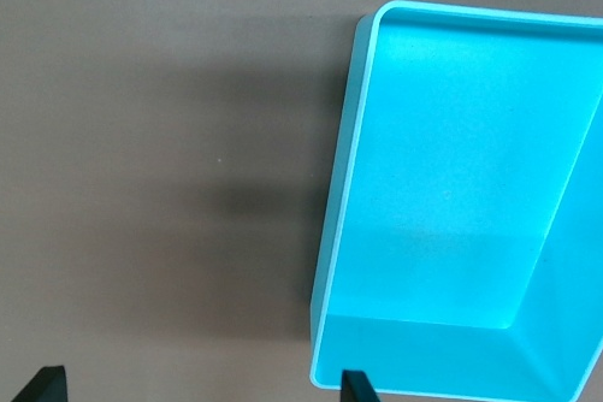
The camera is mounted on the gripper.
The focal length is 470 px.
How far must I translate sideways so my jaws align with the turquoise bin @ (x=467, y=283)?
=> right 250 millimeters
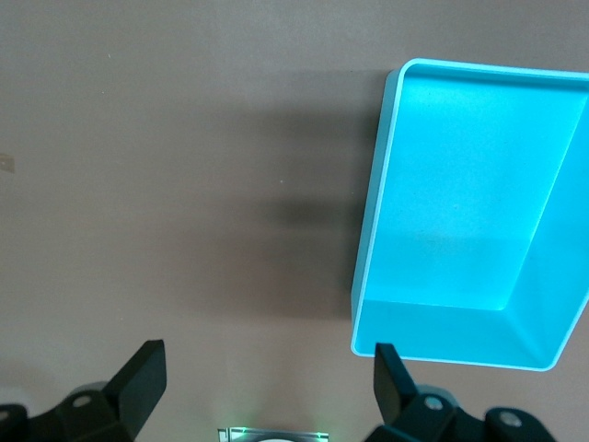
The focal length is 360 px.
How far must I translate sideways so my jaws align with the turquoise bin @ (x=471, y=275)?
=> right 250 millimeters
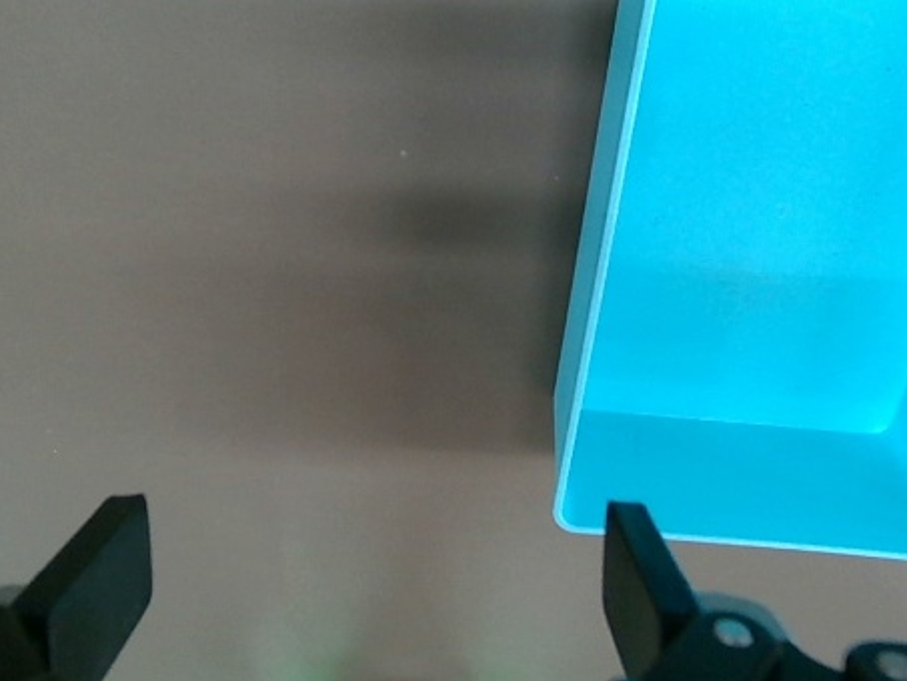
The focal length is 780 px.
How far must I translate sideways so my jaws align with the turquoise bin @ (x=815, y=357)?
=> right 250 millimeters
